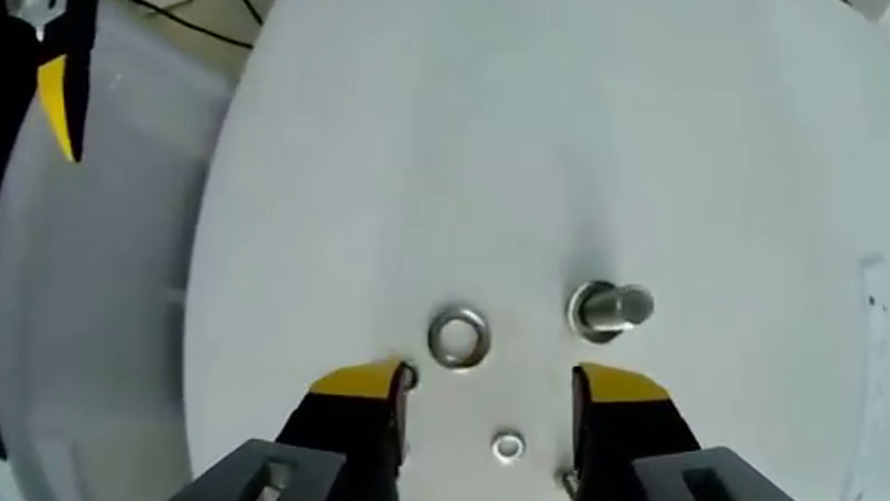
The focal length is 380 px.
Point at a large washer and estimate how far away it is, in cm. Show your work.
Pixel: (457, 335)
Endpoints: (427, 337), (491, 337)
Span in pixels = 491 − 427 = 64 px
Actual span ≈ 3.6 cm
Distance = focal length × actual span ÷ span in pixels = 380 × 3.6 ÷ 64 = 21.4 cm
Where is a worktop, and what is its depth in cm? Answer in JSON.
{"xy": [602, 38], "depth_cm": 27.3}
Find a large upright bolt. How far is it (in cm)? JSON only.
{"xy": [606, 308], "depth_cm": 15.6}
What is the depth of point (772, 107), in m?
0.254
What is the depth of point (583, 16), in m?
0.281
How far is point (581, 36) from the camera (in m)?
0.273
